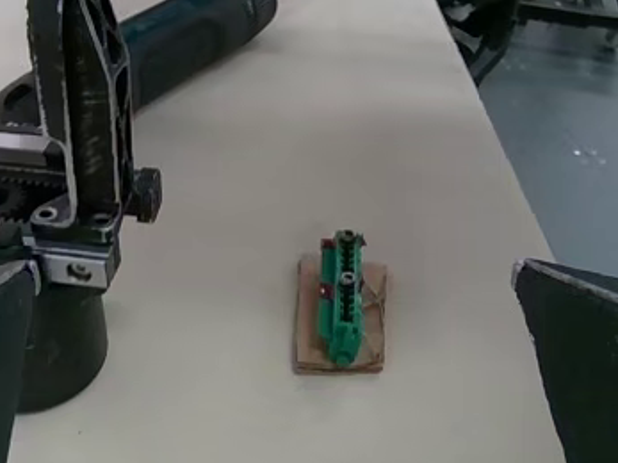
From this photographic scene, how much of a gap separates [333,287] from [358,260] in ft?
0.047

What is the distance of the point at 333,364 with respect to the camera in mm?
214

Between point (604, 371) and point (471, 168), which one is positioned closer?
point (604, 371)

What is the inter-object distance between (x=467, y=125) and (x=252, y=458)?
0.201 m

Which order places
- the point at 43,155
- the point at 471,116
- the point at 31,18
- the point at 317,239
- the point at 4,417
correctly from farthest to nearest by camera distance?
the point at 471,116 > the point at 317,239 > the point at 43,155 > the point at 31,18 > the point at 4,417

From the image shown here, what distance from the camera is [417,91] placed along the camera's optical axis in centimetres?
35.7

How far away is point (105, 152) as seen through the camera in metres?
0.156

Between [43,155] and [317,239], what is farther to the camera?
[317,239]

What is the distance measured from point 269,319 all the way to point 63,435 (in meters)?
0.075

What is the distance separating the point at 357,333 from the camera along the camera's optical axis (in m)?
0.211

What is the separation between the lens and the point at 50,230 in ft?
0.523

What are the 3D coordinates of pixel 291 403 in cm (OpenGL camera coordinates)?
(-0.6, -5.0, -20.7)

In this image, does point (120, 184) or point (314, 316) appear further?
point (314, 316)

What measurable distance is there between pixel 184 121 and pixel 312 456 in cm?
18.3

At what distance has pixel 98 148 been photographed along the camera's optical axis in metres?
0.155

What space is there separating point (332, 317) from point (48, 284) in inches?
3.46

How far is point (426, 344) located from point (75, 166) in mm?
126

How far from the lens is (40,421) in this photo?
7.68 inches

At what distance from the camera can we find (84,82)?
145 millimetres

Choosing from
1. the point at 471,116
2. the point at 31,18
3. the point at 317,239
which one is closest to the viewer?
the point at 31,18

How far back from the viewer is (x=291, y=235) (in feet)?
0.867

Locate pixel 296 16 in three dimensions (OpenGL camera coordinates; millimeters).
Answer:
(-8, 127, -419)

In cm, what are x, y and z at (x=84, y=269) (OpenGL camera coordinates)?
(-5.3, -0.9, -16.2)
